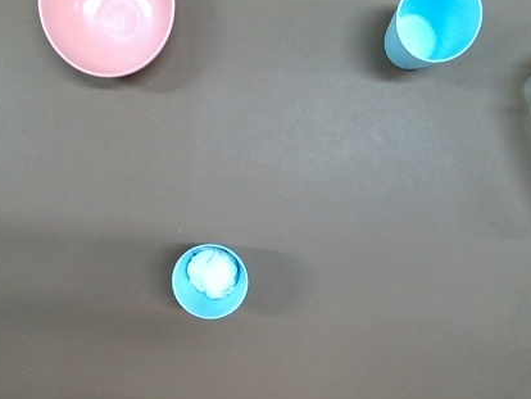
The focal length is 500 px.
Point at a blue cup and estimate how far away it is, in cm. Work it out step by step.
Location: (436, 22)
Endpoints: (398, 5), (472, 42)
Size in pixels = sqrt((472 - 398)**2 + (42 - 5)**2) = 83 px
Physical size ~ 8.4 cm
Distance from the camera = focal length * physical size / size in pixels = 500 * 8.4 / 83 = 50.6 cm
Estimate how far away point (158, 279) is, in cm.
58.4
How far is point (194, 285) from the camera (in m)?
0.57
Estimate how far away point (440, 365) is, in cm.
58.9
